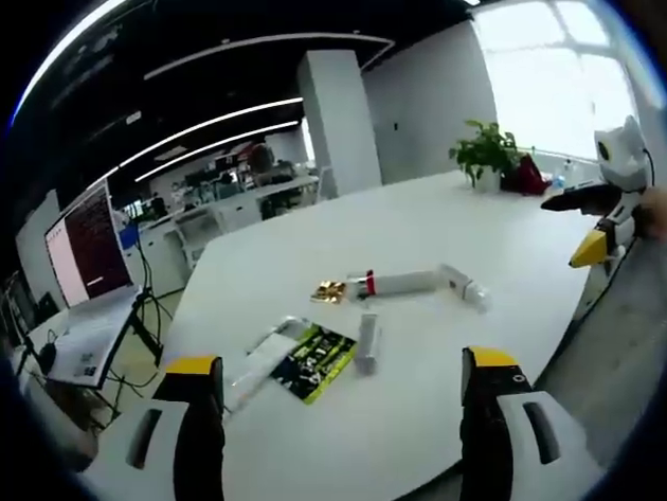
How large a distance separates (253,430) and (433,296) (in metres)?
0.357

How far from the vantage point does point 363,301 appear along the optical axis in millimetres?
405

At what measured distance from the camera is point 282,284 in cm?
52.1

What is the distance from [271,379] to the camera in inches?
10.89

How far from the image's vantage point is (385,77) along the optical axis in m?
2.777

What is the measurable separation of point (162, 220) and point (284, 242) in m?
4.548

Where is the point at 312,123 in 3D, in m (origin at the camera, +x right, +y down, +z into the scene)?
(-0.308, -1.822, 2.852)

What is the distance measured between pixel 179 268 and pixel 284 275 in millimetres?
2248

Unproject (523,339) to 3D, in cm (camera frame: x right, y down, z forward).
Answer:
(27.2, 12.9, 21.7)

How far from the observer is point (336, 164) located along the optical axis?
2.867m

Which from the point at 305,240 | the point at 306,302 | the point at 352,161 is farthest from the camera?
the point at 352,161

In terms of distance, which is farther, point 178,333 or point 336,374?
point 178,333

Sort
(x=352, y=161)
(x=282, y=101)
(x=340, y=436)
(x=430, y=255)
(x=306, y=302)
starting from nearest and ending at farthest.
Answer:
(x=340, y=436) → (x=306, y=302) → (x=430, y=255) → (x=352, y=161) → (x=282, y=101)

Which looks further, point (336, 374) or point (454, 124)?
point (454, 124)

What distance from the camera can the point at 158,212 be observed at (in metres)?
3.833

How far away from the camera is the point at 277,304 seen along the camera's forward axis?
45.1 cm

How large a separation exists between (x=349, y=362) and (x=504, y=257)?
1.330 ft

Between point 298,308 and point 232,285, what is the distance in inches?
10.04

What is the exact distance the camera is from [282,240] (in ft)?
2.631

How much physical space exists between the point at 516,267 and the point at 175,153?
551.7 centimetres

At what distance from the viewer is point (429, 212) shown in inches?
29.89

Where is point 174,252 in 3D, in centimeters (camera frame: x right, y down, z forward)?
(-174.8, 2.4, 201.0)

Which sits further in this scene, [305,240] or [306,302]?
[305,240]
